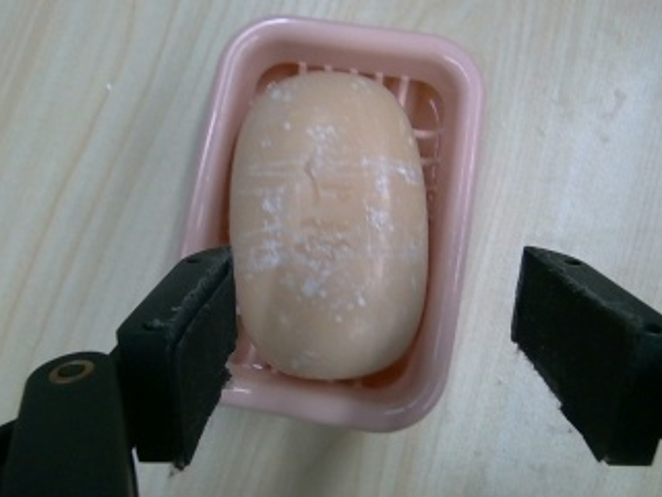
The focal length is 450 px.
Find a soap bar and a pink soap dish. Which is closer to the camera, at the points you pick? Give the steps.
Soap bar: at (329, 218), depth ≈ 12.3 cm
Pink soap dish: at (420, 67), depth ≈ 14.6 cm
Compare the depths: 12.3 < 14.6
Closer: soap bar
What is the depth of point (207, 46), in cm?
17.7
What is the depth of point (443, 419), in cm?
15.8
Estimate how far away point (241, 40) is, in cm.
14.7
